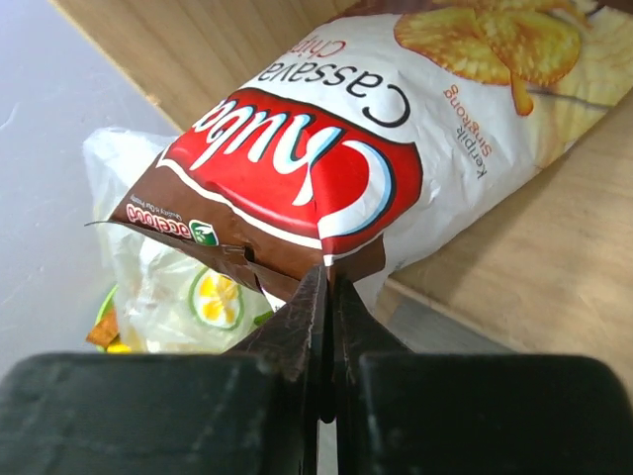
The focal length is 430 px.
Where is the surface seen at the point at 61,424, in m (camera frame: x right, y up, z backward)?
(-0.018, -0.014, -0.032)

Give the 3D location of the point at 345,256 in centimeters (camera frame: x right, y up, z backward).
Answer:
(0.9, -0.6, -13.2)

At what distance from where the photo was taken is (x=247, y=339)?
9.2cm

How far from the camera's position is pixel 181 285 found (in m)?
0.326

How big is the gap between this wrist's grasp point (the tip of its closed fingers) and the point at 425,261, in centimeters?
8.1

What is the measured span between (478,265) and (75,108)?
483mm

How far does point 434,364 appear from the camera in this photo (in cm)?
3.3

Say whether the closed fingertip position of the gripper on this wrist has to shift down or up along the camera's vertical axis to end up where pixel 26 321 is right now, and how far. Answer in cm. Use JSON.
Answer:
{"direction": "down", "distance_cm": 8.5}

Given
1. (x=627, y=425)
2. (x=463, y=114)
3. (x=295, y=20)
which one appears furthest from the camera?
(x=295, y=20)

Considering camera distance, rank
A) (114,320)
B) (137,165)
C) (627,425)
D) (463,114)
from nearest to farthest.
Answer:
(627,425)
(463,114)
(137,165)
(114,320)

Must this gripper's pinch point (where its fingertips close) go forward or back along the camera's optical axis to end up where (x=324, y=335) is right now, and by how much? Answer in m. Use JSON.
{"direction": "back", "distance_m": 0.054}

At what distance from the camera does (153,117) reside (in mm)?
551

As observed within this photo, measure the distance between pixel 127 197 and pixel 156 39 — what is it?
3.15 inches

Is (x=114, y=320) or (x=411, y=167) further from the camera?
(x=114, y=320)

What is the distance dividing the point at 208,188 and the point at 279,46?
0.131m

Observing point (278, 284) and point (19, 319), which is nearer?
point (278, 284)

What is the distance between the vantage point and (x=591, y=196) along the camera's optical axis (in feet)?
0.623

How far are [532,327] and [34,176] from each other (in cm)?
52.5

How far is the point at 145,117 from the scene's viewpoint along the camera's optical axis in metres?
0.545

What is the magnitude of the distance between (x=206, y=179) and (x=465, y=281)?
124 mm

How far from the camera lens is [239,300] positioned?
0.336 m

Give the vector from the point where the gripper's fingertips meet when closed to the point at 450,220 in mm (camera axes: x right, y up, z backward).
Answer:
(45, 24, -7)

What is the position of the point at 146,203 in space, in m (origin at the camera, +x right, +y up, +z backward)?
(-0.073, 0.015, -0.189)

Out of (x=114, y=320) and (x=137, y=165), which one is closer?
(x=137, y=165)

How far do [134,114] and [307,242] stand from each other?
0.481 metres

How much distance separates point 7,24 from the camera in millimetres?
432

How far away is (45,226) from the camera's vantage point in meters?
0.516
